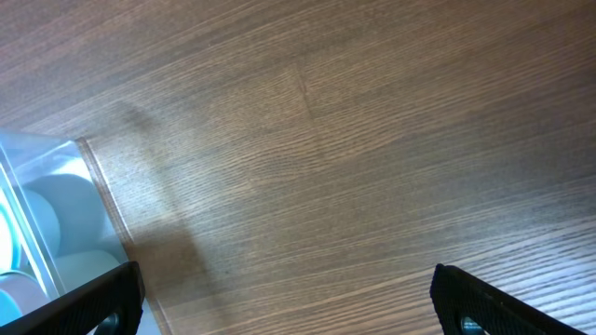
What's the distance from my viewpoint to the surface at (479, 89)? Measure in millimetres.
Answer:
267 millimetres
Which is more close to camera, the surface at (117, 269) or the surface at (456, 236)?
Answer:
the surface at (117, 269)
Depth reading at the surface at (357, 312)? Measure in millimetres.
Answer:
286 millimetres
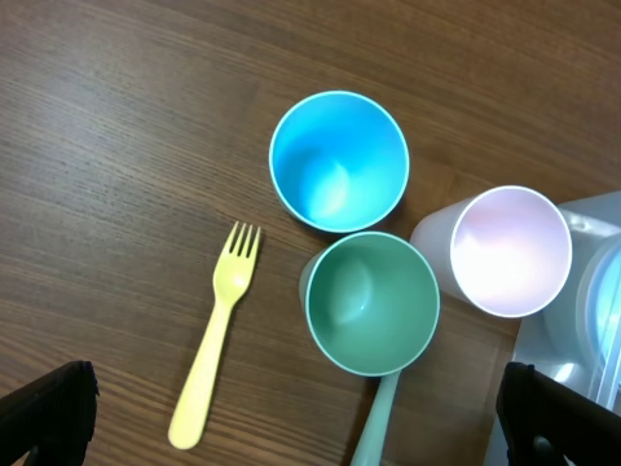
What's the distance from my viewpoint to the surface at (176, 179)? Measure in millimetres.
Answer:
293 millimetres
Which is more close to camera, the surface at (516, 284) or the surface at (610, 67)?
Answer:
the surface at (516, 284)
Depth reading at the surface at (541, 432)? Measure in millimetres.
Answer:
81 millimetres
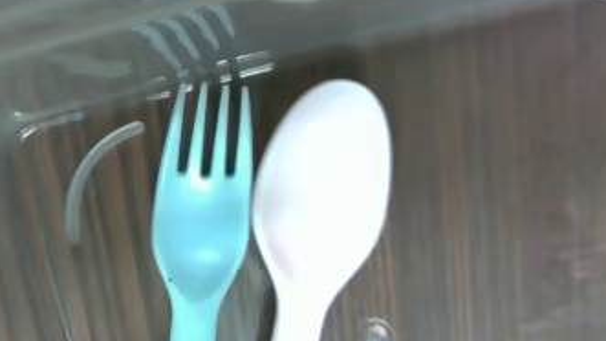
What's the distance from my viewpoint to the surface at (222, 231)? Measure in millimetres.
Answer:
143 millimetres
Depth reading at the surface at (464, 118)? Measure in millimetres.
Answer:
164 millimetres
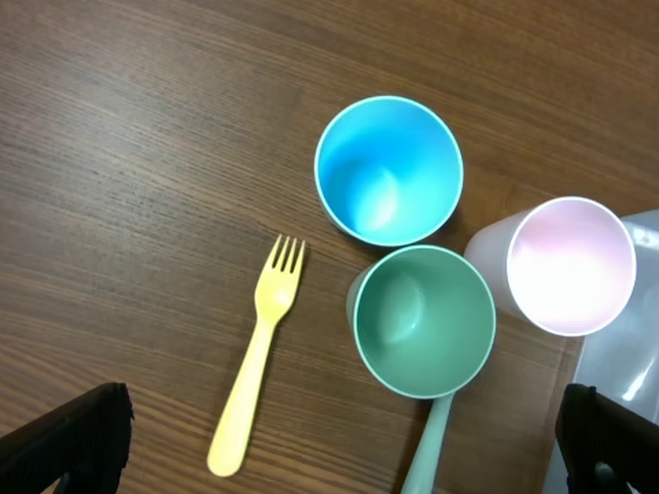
What's the distance from my viewpoint to the surface at (121, 373)? Measure in millimetres.
Answer:
288 millimetres
Depth reading at the surface at (437, 120)? Measure in millimetres.
Answer:
229 millimetres
